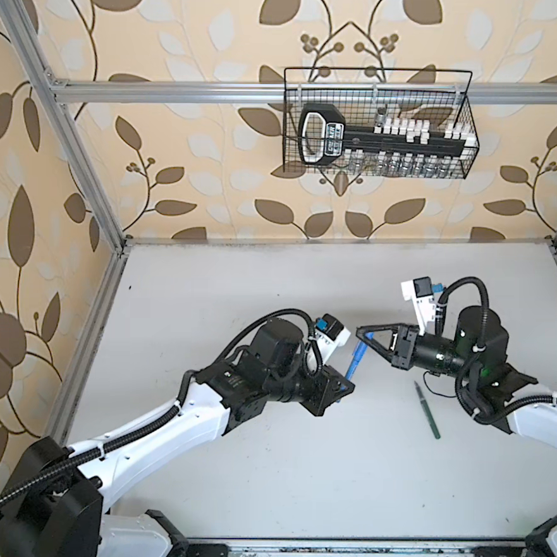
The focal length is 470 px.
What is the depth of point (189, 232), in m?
1.237
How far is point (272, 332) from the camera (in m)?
0.618
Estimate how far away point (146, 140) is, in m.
1.039
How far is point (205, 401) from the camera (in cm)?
56.1
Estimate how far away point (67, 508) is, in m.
0.410
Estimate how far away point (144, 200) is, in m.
1.169
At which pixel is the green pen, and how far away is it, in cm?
(429, 418), 91.4 cm
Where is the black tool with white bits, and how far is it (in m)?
(408, 133), 0.831 m
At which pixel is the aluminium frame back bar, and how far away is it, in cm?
(430, 91), 91.6 cm
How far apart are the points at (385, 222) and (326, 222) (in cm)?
15.6
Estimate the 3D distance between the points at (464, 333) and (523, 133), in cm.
60.1
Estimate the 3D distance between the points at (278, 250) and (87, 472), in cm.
83.6
